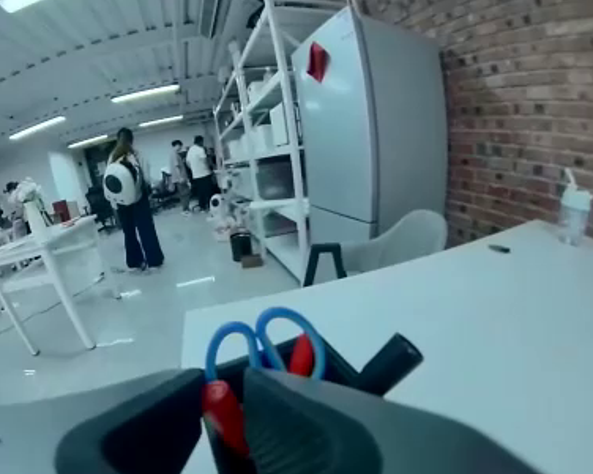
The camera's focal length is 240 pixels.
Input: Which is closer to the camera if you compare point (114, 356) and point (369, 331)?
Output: Point (369, 331), by the look of it.
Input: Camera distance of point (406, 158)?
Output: It's 1015mm away.
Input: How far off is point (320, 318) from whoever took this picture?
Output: I'd estimate 383mm.
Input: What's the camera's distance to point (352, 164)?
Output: I'd estimate 1019mm.
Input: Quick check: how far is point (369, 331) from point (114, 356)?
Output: They're about 1517mm apart.
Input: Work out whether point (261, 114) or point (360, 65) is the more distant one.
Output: point (261, 114)
